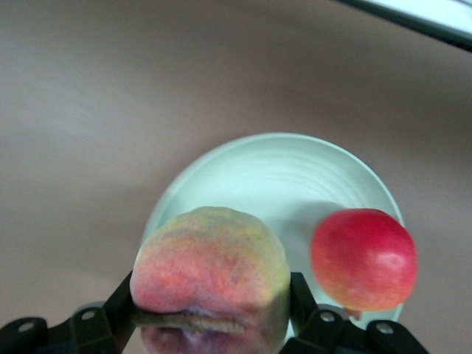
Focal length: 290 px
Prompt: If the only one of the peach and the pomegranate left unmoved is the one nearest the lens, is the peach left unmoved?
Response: yes

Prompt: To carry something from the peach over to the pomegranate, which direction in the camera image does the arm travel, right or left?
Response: right

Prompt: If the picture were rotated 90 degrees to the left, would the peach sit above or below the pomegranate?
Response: below

